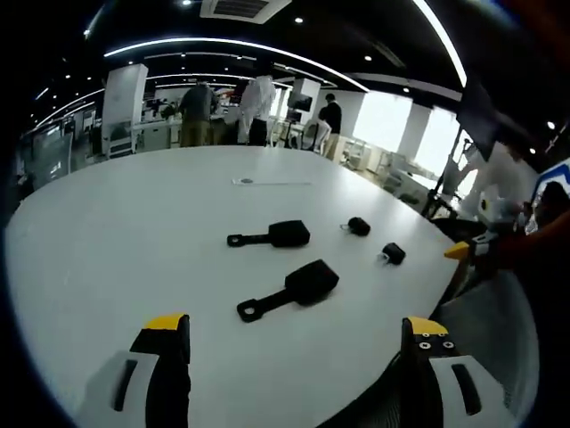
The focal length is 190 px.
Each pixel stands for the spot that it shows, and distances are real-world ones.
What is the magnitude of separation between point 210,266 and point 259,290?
93 mm

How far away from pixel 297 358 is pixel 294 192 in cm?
50.3

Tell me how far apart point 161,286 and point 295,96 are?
12.675 feet

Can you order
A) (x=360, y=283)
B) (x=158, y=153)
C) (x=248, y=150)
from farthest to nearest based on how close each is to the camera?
(x=248, y=150) > (x=158, y=153) > (x=360, y=283)

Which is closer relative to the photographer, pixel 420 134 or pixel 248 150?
pixel 248 150

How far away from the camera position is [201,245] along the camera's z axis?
322 millimetres

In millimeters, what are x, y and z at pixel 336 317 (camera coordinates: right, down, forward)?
(66, 139, 264)

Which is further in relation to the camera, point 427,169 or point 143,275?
point 427,169

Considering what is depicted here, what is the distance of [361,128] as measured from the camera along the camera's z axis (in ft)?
15.63

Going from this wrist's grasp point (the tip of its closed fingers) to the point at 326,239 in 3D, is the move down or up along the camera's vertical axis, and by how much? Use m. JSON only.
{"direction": "up", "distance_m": 0.032}

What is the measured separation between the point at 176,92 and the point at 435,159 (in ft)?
23.76

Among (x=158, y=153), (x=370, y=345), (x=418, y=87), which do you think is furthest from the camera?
(x=418, y=87)

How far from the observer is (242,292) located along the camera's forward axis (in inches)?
10.47

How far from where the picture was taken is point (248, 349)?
0.642 feet

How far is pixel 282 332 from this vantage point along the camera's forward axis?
22.8 cm

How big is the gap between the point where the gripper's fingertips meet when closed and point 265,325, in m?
0.14

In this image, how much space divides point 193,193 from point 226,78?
649.1 centimetres

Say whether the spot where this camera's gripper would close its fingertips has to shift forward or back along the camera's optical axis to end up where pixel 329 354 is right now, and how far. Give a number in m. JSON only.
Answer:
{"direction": "forward", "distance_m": 0.095}

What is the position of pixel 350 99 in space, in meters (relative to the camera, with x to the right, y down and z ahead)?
(1.783, -4.029, 4.734)

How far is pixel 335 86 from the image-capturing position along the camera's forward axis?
4726mm

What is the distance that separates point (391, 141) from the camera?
161.83 inches

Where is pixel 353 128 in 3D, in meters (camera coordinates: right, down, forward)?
(1.797, -2.989, 4.943)

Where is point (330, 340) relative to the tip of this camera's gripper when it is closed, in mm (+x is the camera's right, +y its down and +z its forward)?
(49, 100, 115)

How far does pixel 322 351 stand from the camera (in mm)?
213

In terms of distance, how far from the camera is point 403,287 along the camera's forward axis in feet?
1.15

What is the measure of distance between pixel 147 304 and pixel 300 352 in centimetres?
22.6

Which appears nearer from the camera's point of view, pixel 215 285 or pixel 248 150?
pixel 215 285
